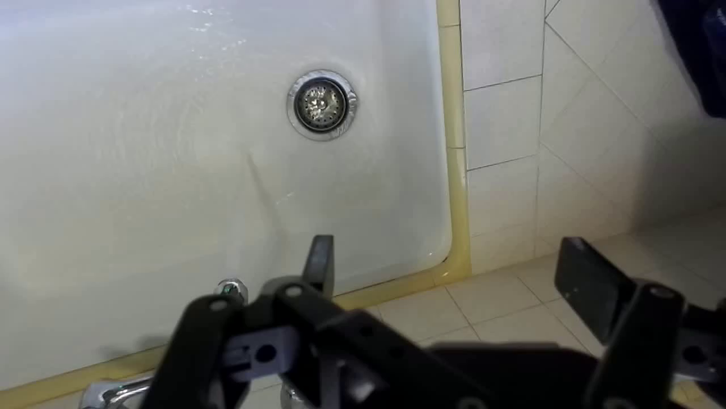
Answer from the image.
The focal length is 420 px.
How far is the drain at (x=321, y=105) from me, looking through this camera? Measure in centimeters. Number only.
66.8
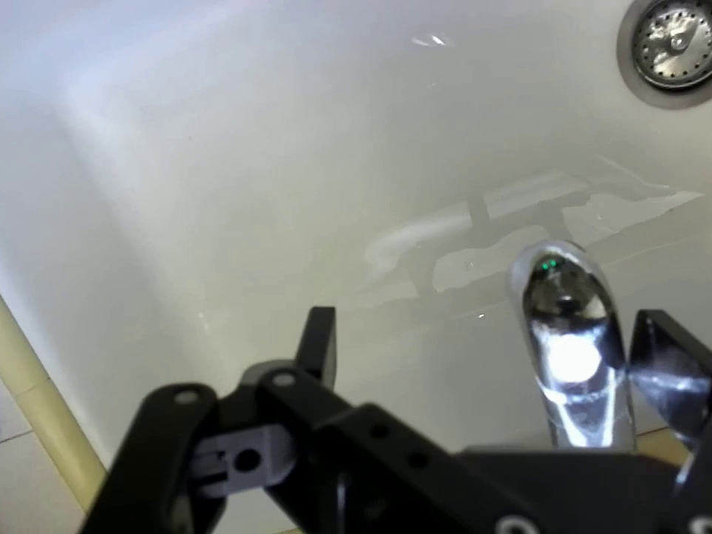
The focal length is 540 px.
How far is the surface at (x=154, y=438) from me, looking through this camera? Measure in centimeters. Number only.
9.7
